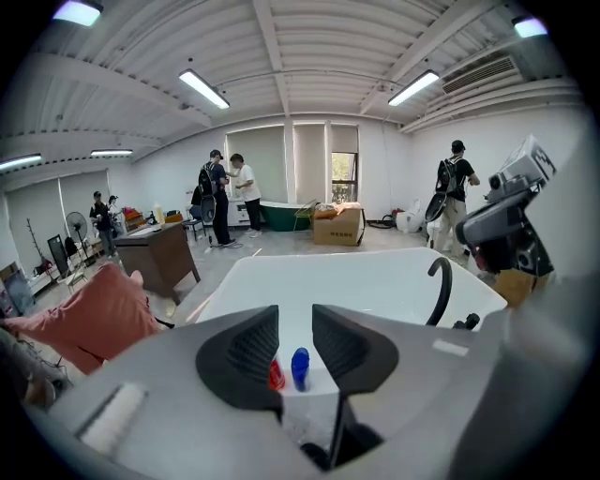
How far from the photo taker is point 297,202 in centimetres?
383.8

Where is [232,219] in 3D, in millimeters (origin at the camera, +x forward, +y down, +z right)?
(3323, -453, -1640)

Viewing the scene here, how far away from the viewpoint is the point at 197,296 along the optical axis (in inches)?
50.33

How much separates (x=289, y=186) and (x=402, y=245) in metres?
2.97

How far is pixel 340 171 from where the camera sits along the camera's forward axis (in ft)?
11.78

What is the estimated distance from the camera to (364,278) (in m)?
0.92

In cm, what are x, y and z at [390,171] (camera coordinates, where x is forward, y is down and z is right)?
(327.7, -184.1, 251.5)

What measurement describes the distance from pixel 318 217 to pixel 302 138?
243.9 cm

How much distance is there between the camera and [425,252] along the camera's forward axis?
0.90 meters

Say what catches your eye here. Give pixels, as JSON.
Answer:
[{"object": "blue bottle", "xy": [301, 367]}, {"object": "red bottle", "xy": [277, 375]}]

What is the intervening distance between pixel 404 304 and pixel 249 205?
2.96 meters

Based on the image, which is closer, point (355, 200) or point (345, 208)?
point (345, 208)

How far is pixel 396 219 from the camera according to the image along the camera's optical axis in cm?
319.9

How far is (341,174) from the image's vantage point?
3626mm

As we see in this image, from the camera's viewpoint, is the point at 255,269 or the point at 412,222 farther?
the point at 412,222

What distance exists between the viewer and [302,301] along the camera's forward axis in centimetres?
92.7

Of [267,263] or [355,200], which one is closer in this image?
[267,263]

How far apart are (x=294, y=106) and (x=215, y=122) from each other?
2030 millimetres
